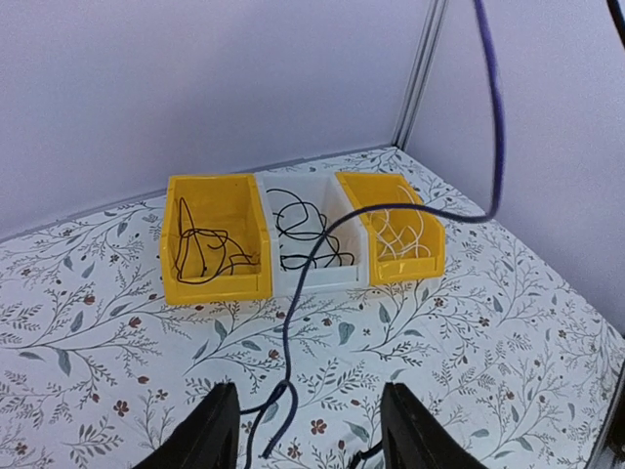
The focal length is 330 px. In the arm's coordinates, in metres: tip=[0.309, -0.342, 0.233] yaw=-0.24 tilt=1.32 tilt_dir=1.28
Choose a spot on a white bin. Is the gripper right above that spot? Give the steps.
White bin: at (319, 190)
Going straight down, the gripper lands: below the picture
Gap right in the picture ~ 0.043 m
Gap up in the picture ~ 0.368 m
Picture right, in the arm's axes = (cos(yaw), sin(yaw)) = (cos(-0.24), sin(-0.24)) = (0.971, -0.238)
Picture up, in the arm's axes = (-sin(yaw), cos(yaw)) = (0.238, 0.971)
Move = gap right * picture right + gap up * picture up = 0.043 * (0.971, -0.238) + 0.368 * (0.238, 0.971) = (0.129, 0.347) m
Goal = tip + move = (0.309, -0.342) + (0.129, 0.347) = (0.438, 0.005) m
Distance to move = sqrt(0.129**2 + 0.347**2) = 0.370 m
Lined up (within 0.02 m)? 0.370 >= 0.02, so no
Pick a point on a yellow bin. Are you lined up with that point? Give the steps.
Yellow bin: at (222, 202)
Going straight down, the gripper lands: below the picture
Gap right in the picture ~ -0.094 m
Gap up in the picture ~ 0.341 m
Picture right, in the arm's axes = (cos(yaw), sin(yaw)) = (cos(-0.24), sin(-0.24)) = (0.971, -0.238)
Picture up, in the arm's axes = (-sin(yaw), cos(yaw)) = (0.238, 0.971)
Move = gap right * picture right + gap up * picture up = -0.094 * (0.971, -0.238) + 0.341 * (0.238, 0.971) = (-0.010, 0.353) m
Goal = tip + move = (0.309, -0.342) + (-0.010, 0.353) = (0.299, 0.011) m
Distance to move = sqrt((-0.010)**2 + 0.353**2) = 0.353 m
Lined up (within 0.02 m)? 0.353 >= 0.02, so no
